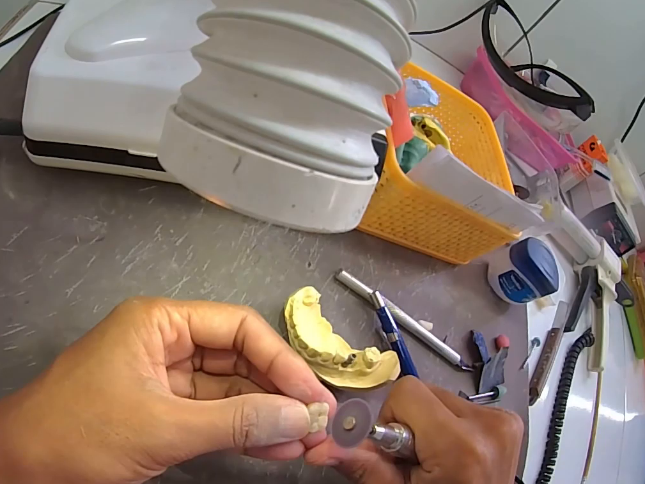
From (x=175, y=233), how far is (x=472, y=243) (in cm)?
20.5

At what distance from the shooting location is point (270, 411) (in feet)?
0.43

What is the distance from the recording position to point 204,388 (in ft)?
0.52

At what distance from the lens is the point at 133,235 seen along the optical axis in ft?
0.63

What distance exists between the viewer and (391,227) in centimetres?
26.3

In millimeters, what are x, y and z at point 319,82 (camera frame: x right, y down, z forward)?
(1, -34, 81)

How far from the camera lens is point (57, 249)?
6.61 inches

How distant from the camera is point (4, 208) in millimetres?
160

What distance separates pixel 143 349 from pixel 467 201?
19.7 cm

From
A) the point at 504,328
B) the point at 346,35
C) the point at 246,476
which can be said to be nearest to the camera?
the point at 346,35

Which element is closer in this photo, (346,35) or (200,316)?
(346,35)

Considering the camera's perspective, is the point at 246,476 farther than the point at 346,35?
Yes

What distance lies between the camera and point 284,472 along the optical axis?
184 mm

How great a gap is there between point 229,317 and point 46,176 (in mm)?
138

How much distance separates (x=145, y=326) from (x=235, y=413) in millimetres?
46

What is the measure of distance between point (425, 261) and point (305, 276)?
107 mm

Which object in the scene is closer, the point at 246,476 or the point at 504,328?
the point at 246,476

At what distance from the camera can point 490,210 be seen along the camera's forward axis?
0.24 metres

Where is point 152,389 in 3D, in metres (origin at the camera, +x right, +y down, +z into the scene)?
(-0.055, 0.050, 0.117)

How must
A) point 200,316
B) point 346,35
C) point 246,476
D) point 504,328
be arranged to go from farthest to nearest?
point 504,328, point 246,476, point 200,316, point 346,35

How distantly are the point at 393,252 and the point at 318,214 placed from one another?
0.210 ft

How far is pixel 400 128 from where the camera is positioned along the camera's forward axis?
8.75 inches

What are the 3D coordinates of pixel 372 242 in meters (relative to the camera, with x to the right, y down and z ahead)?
(0.035, 0.000, 0.272)
